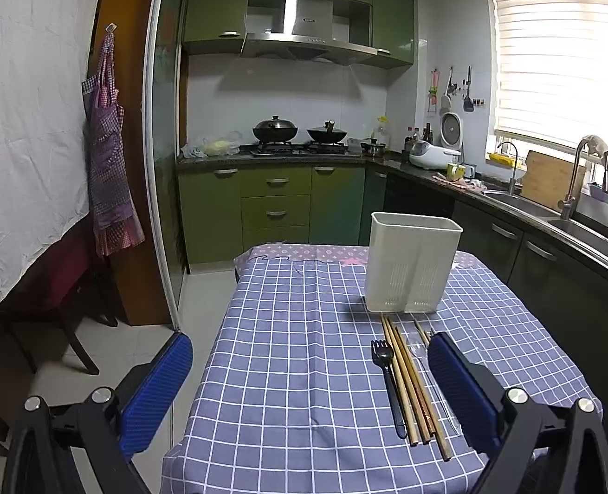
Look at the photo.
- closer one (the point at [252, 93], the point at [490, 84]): point at [490, 84]
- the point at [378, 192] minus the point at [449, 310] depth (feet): 4
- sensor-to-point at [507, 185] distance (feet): 4
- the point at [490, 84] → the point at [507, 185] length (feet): 2
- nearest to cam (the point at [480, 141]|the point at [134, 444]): point at [134, 444]
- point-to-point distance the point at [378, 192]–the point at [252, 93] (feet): 4
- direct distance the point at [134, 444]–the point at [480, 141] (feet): 7
